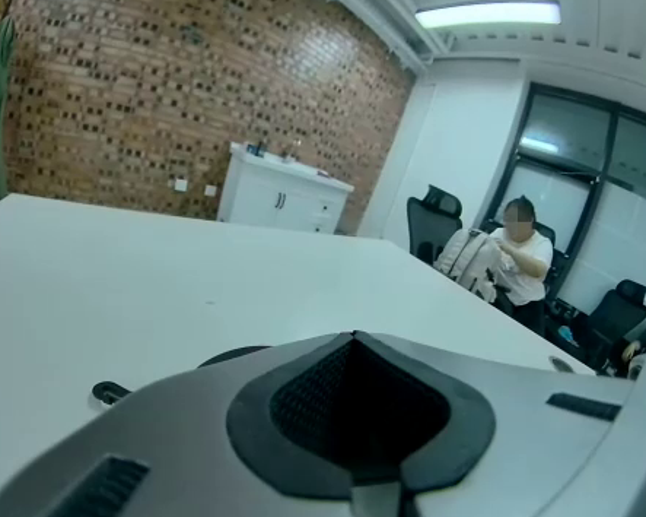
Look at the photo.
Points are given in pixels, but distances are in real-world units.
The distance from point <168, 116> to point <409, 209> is 1.8 m.
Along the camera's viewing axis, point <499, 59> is 1.3 m out.
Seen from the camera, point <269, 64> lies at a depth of 1.4 m.
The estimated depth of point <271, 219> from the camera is 1.7 m.
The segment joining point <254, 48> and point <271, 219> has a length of 1.4 m.
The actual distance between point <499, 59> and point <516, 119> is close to 0.7 m.
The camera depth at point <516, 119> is 1.4 m.
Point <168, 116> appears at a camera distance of 1.2 m.
